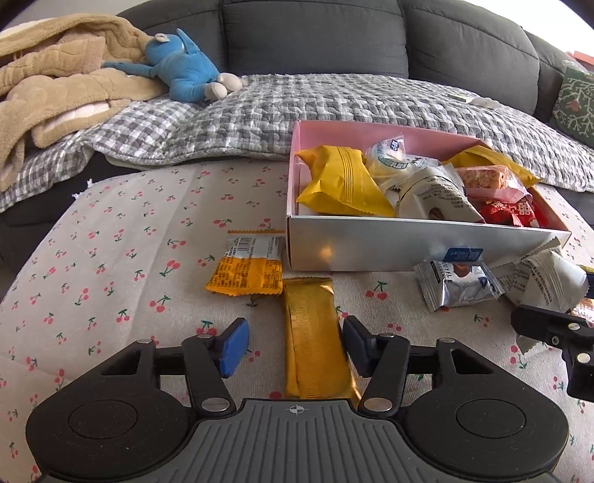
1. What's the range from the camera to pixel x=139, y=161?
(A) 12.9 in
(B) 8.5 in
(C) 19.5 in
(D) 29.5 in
A
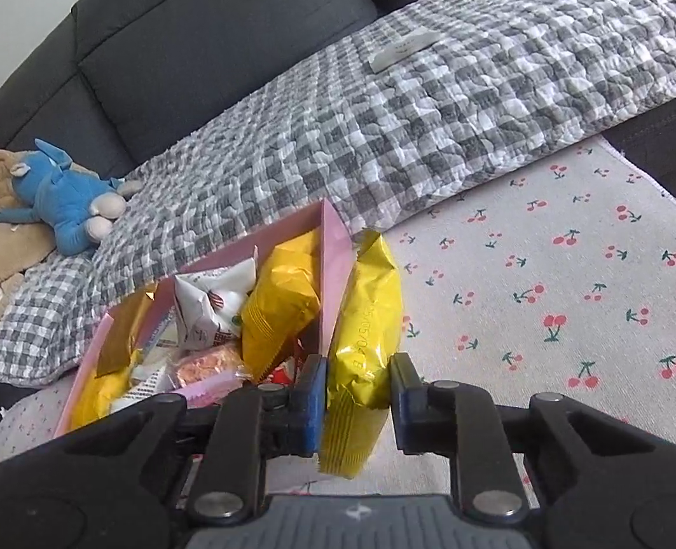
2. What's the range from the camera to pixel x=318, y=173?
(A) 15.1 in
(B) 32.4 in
A
